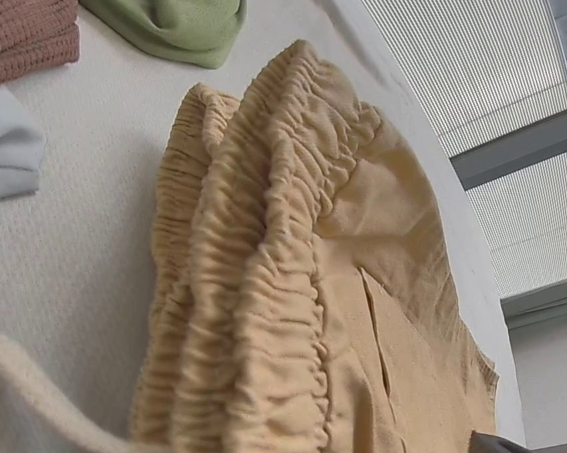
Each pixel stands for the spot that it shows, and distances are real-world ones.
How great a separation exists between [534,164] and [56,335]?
1.592m

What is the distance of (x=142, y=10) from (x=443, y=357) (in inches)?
10.32

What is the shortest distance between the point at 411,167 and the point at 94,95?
11.2cm

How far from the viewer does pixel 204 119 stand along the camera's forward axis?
0.102m

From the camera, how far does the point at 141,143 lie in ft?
0.380

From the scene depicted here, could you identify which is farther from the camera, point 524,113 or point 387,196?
point 524,113

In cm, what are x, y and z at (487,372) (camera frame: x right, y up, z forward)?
(23.0, -16.1, 32.5)

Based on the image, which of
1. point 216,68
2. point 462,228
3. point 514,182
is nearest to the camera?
point 216,68

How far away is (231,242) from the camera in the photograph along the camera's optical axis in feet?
0.225

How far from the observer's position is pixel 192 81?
149 mm

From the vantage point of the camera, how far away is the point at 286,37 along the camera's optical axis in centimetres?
25.6

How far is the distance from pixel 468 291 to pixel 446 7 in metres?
0.916

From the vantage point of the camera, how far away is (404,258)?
0.154 metres

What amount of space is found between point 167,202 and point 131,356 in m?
0.046

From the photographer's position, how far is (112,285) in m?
0.089

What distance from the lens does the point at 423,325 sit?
0.634 ft

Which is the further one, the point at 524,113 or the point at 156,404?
the point at 524,113

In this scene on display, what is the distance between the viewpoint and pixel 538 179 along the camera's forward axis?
137.5cm

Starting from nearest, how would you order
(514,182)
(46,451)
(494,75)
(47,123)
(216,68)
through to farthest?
(46,451) < (47,123) < (216,68) < (494,75) < (514,182)

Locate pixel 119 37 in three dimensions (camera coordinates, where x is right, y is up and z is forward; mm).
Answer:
(-66, 77, 124)

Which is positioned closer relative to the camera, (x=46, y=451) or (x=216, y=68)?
(x=46, y=451)

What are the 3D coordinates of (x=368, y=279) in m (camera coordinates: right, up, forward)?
(0.035, -0.022, 0.139)

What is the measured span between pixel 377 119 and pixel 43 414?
0.112m
